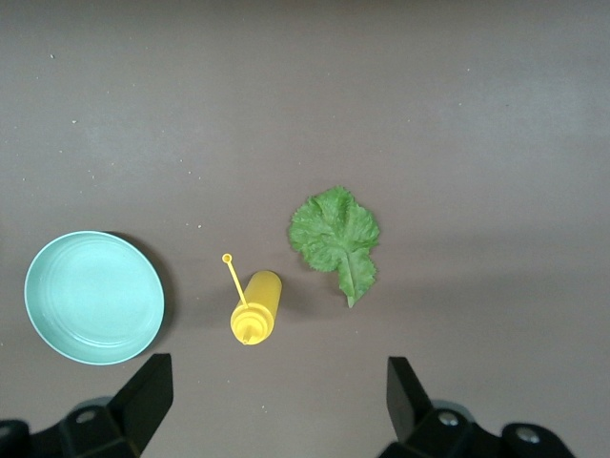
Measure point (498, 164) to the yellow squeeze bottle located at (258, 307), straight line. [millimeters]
approx 383 millimeters

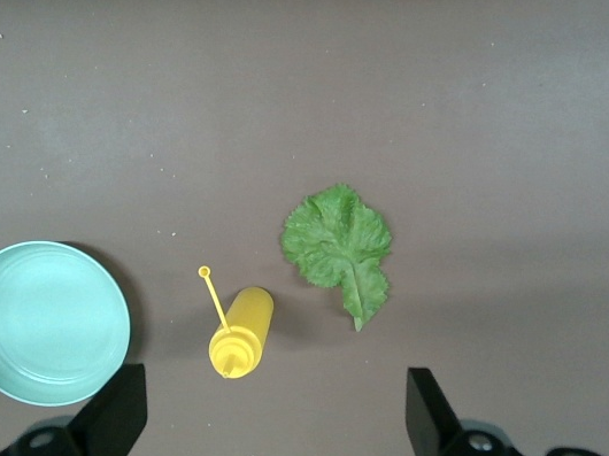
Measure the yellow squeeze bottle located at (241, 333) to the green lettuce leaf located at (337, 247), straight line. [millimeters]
approx 169 millimeters

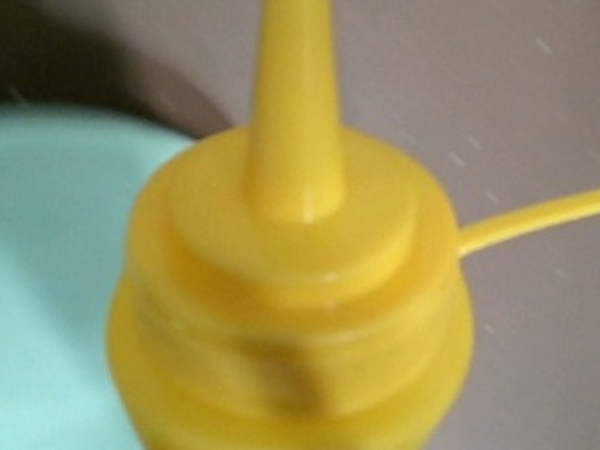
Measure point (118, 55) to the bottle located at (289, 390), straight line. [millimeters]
approx 167 millimeters

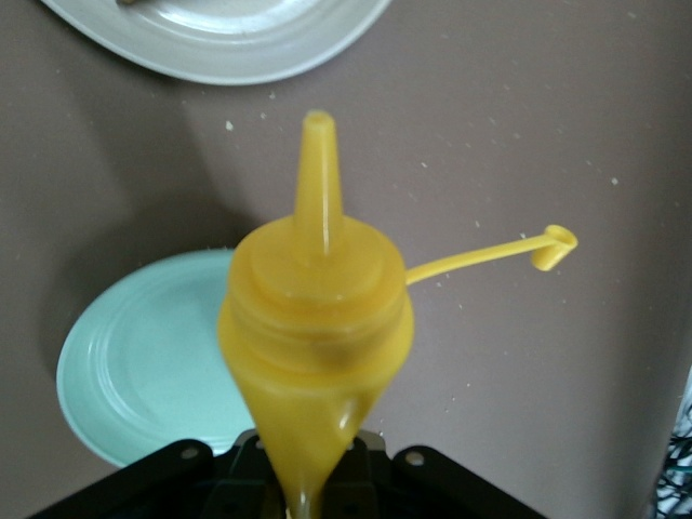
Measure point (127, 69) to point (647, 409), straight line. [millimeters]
approx 651 millimeters

